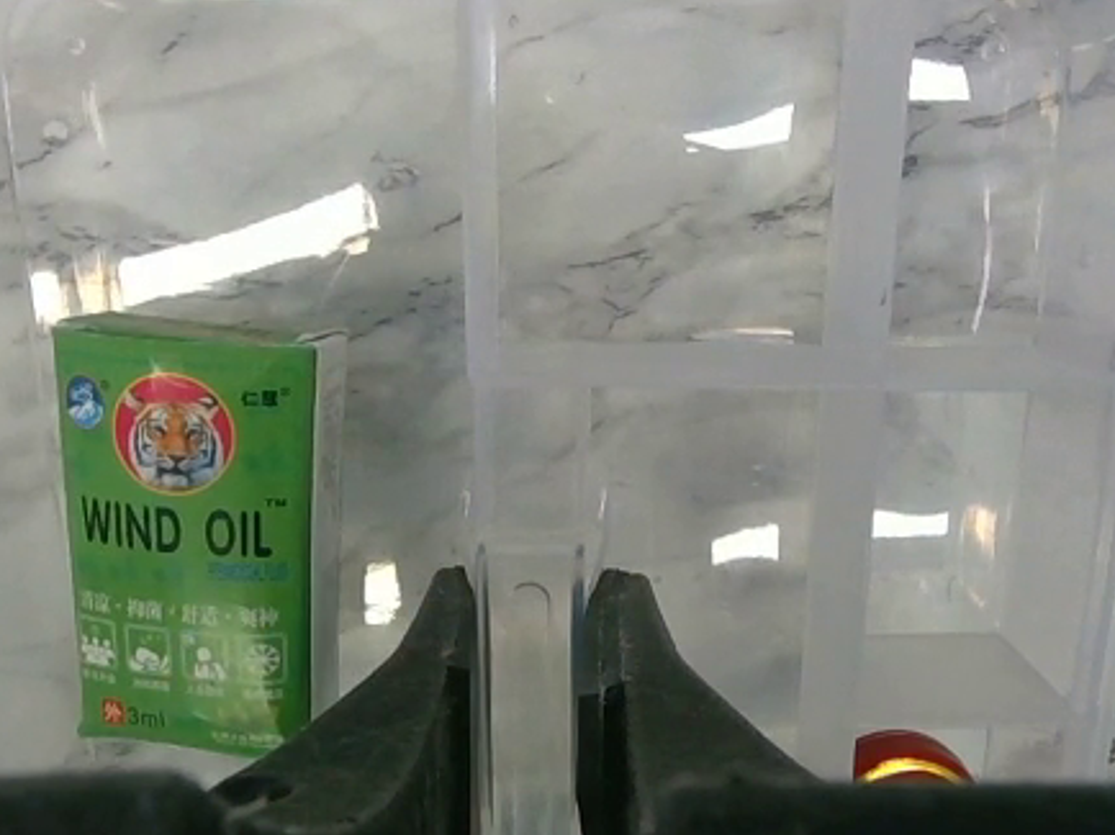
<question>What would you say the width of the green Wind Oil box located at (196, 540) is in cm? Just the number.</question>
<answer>3.1</answer>
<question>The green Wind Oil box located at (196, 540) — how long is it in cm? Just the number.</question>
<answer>5.6</answer>
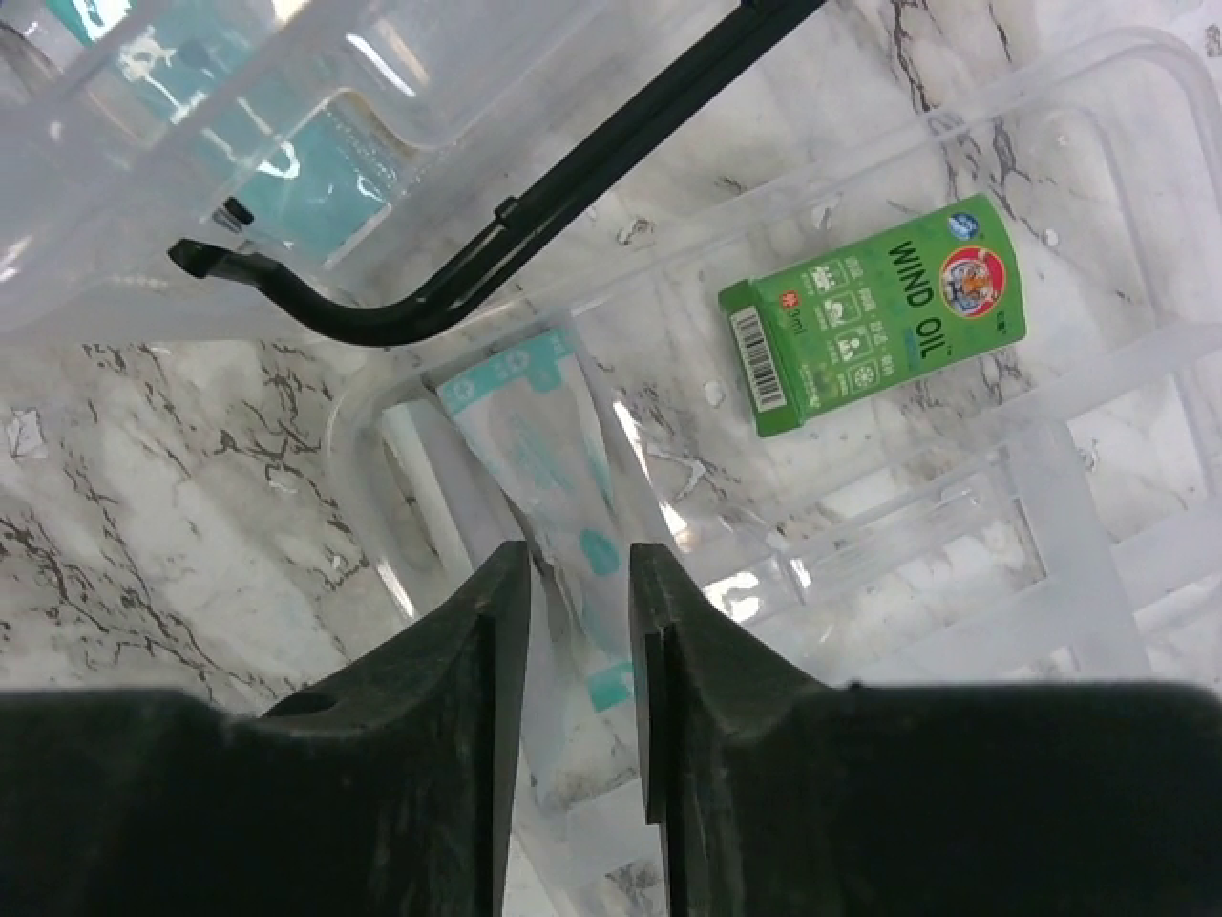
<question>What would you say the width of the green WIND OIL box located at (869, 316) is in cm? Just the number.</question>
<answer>3.2</answer>
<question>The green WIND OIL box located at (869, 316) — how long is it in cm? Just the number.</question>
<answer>6.2</answer>
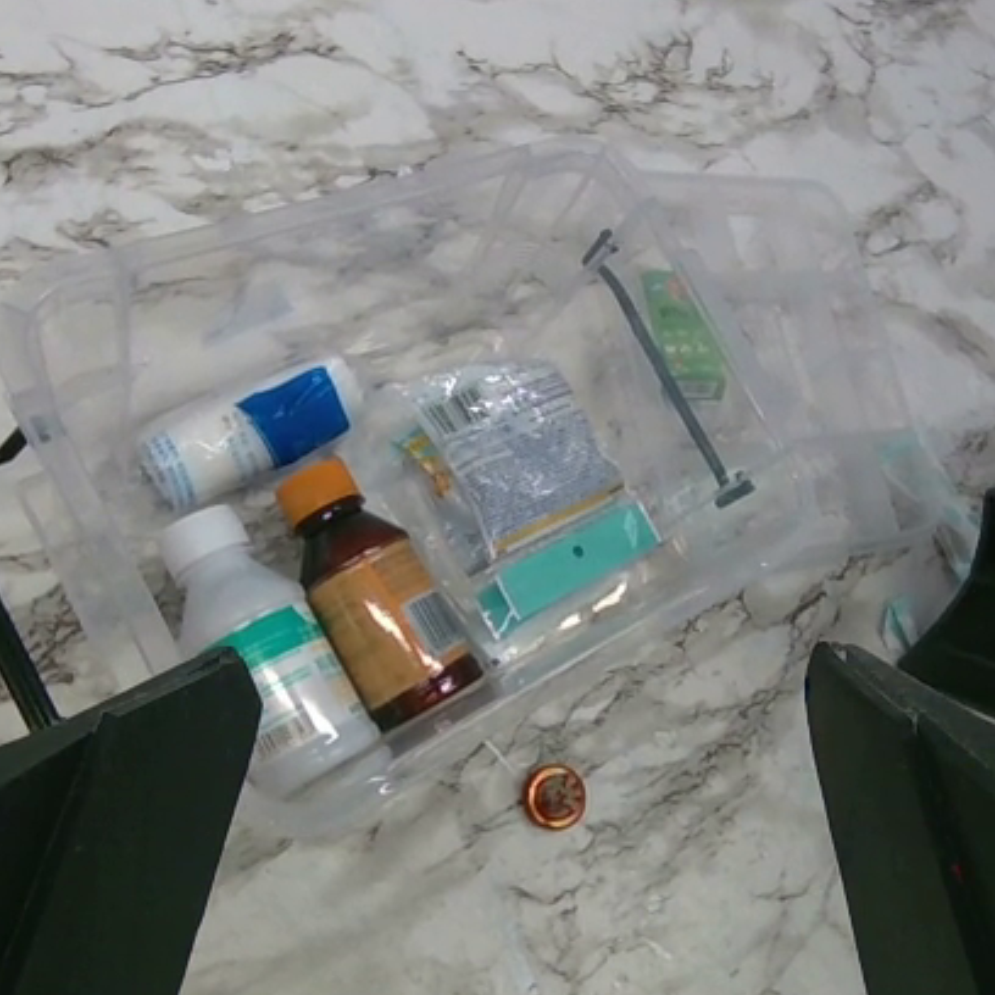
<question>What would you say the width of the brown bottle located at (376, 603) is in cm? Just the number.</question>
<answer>4.1</answer>
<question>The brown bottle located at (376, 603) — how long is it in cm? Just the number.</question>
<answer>9.9</answer>
